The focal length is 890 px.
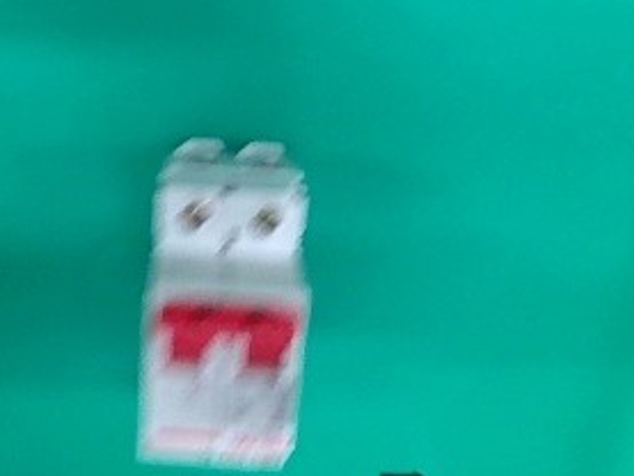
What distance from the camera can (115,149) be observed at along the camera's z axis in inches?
9.92

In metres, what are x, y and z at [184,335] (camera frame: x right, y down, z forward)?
(-0.031, 0.022, 0.202)

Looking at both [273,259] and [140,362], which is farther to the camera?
[140,362]

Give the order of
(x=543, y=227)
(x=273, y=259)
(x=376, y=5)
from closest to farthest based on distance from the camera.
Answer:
(x=273, y=259), (x=376, y=5), (x=543, y=227)

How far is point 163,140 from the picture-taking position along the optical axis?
253 mm

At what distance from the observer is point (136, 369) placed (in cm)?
27.9

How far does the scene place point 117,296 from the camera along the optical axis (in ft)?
0.883

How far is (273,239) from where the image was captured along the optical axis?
0.715 feet

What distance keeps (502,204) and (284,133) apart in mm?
67

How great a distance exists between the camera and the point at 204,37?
0.243 meters

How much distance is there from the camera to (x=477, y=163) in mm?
265

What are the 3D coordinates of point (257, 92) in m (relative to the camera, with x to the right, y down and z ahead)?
(-0.017, -0.041, 0.250)

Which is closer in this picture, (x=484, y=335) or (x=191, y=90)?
(x=191, y=90)

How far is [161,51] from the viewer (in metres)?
0.243

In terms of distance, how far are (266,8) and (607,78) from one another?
0.097 meters

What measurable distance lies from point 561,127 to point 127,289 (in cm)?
13.6

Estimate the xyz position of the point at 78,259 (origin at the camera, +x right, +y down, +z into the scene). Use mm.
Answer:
(-72, 7, 263)

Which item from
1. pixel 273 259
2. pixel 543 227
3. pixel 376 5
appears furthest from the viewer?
pixel 543 227

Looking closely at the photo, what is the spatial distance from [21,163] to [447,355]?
0.470 ft

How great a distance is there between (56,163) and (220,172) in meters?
0.056

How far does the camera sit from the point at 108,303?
10.61 inches

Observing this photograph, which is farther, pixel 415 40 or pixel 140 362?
pixel 140 362

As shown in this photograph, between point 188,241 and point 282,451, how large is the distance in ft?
0.180
